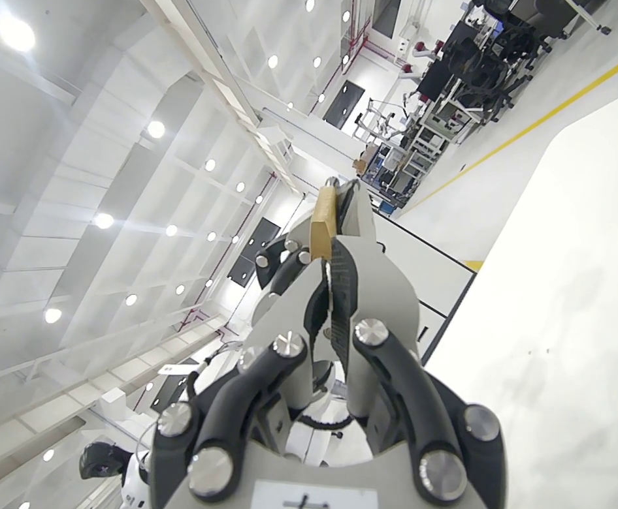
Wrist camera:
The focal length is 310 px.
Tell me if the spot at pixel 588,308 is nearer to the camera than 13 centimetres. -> no
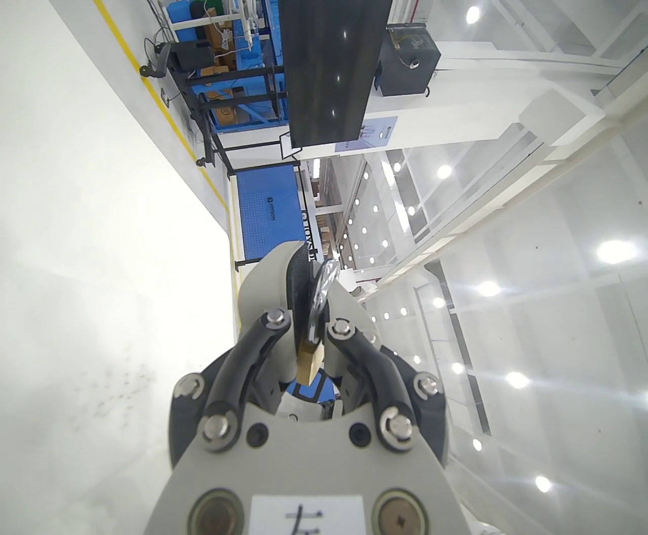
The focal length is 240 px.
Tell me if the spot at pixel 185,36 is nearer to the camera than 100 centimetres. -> no
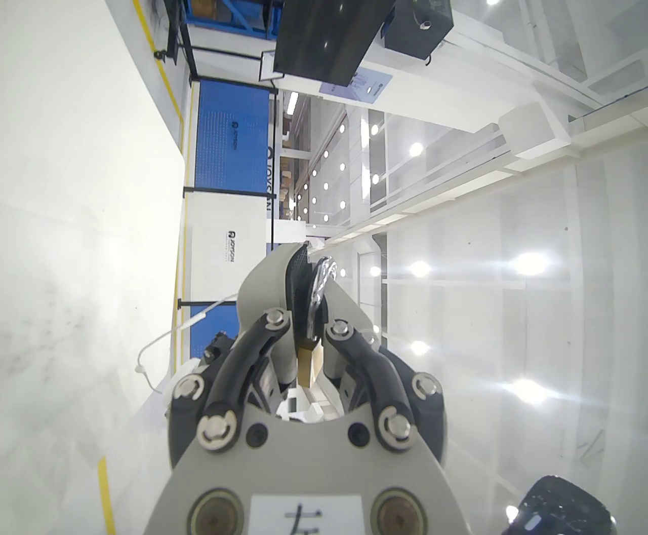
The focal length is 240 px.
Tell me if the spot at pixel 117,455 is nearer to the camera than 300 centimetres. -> yes
